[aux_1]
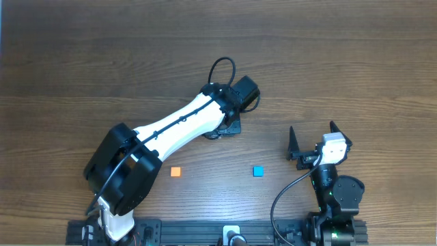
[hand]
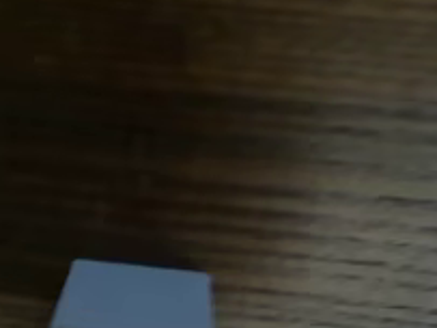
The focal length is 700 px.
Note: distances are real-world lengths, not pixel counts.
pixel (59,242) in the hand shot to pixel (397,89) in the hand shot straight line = 7 centimetres.
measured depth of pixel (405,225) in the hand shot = 13 centimetres.
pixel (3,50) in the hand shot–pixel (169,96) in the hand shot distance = 3 centimetres.
